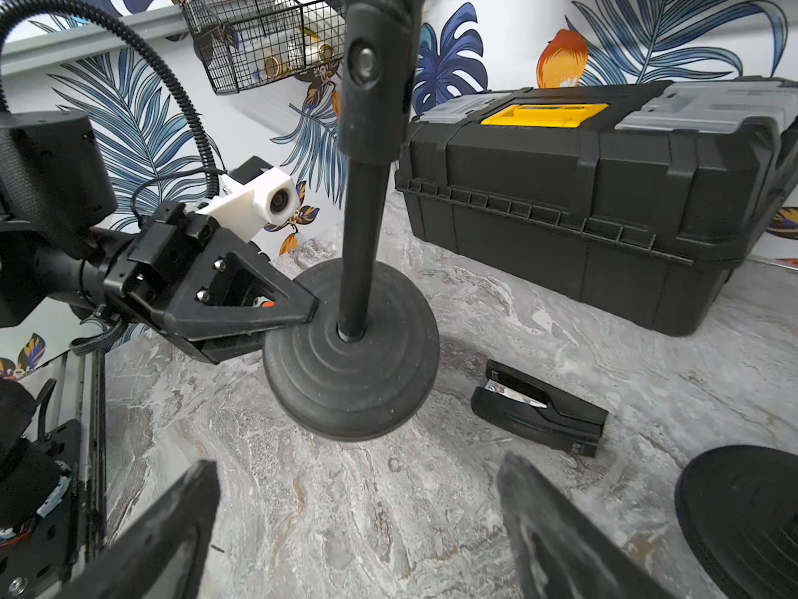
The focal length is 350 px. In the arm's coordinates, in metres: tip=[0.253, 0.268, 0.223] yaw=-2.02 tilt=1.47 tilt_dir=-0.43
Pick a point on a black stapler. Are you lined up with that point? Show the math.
Black stapler: at (540, 416)
Spot straight below the gripper: below the picture
Offset right in the picture ~ 0.113 m
Offset up in the picture ~ 0.142 m
Picture right, in the arm's axes = (cos(yaw), sin(yaw)) = (cos(-2.02), sin(-2.02)) = (-0.434, -0.901)
Picture up, in the arm's axes = (-sin(yaw), cos(yaw)) = (0.901, -0.434)
Move = offset right * picture right + offset up * picture up = 0.113 * (-0.434, -0.901) + 0.142 * (0.901, -0.434) = (0.079, -0.163) m
Goal = tip + move = (0.253, 0.268) + (0.079, -0.163) = (0.332, 0.105) m
Distance to move = sqrt(0.079**2 + (-0.163)**2) = 0.181 m
Lined up (within 0.02 m)? 0.181 >= 0.02, so no
